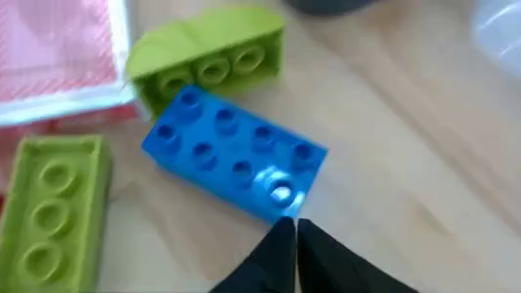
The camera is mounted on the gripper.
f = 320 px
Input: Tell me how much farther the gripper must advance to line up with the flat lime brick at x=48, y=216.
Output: about 0.4 in
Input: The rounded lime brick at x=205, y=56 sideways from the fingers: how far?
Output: 1.4 in to the left
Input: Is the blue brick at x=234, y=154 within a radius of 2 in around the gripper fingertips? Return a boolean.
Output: true
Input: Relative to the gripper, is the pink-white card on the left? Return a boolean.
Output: true
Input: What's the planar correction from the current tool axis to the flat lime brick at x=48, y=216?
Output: 3.6 in to the left, then 0.0 in up
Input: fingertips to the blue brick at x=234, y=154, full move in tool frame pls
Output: 0.9 in to the left, then 0.9 in up, then 0.6 in forward
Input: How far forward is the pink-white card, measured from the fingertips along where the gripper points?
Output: about 1.9 in
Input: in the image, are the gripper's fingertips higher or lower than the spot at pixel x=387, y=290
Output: higher
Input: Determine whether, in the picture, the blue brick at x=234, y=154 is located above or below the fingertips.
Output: above
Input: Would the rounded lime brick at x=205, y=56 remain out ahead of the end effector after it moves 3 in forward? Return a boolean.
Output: false
